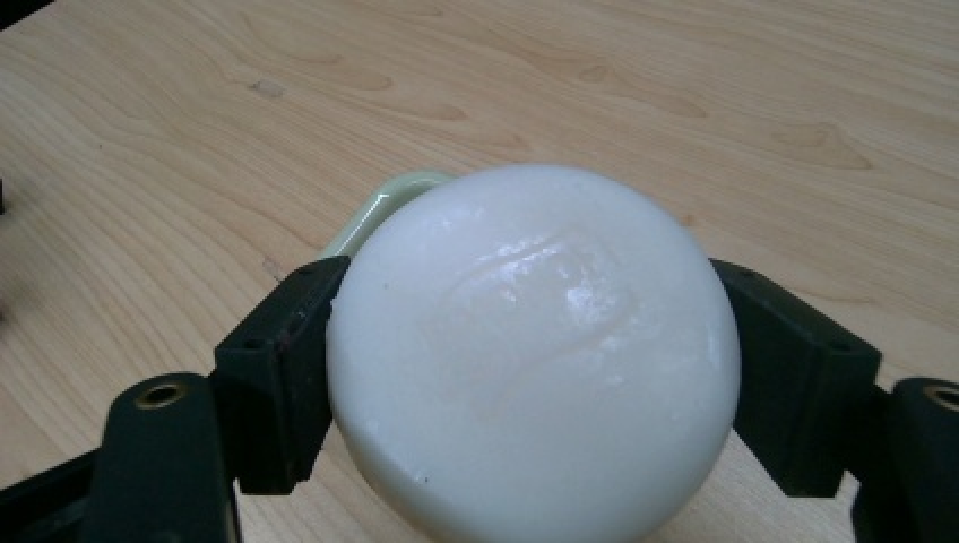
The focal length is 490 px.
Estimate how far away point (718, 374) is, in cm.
7.0
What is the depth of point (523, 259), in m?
0.075
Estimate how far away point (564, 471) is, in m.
0.065
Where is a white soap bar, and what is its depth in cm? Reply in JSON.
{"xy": [534, 347], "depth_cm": 7.0}
